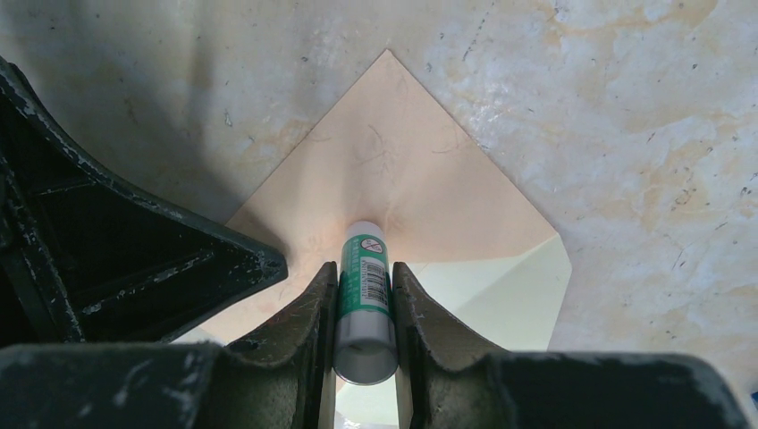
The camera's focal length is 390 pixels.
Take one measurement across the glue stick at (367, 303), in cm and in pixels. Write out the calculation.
Actual size ≈ 1.3 cm
Edge pixels: (339, 303), (391, 303)
Apparent size = 391 − 339 = 52 px
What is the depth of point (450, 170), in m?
0.165
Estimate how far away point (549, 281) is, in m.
0.191
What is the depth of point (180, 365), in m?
0.033
